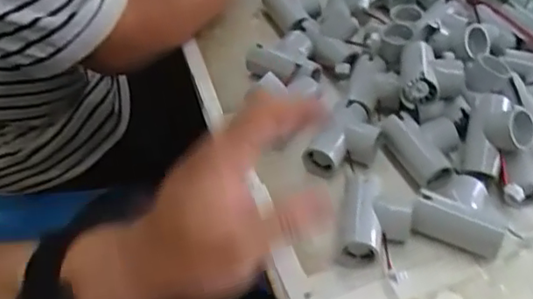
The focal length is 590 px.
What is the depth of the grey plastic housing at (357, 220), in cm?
47.4
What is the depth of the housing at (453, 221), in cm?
47.6
